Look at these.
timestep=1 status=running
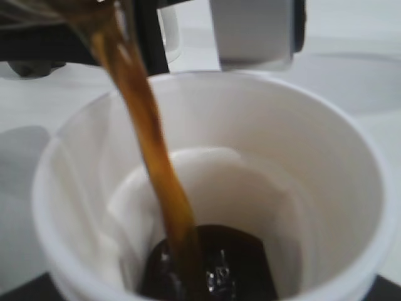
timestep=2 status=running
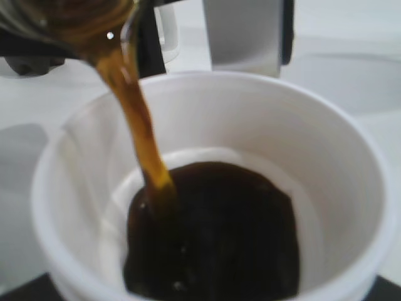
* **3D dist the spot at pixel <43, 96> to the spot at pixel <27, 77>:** 48 millimeters
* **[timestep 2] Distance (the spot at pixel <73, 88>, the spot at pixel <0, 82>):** 81 millimeters
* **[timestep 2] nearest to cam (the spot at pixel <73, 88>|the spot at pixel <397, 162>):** the spot at pixel <397, 162>
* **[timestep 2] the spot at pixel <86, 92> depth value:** 298 millimeters
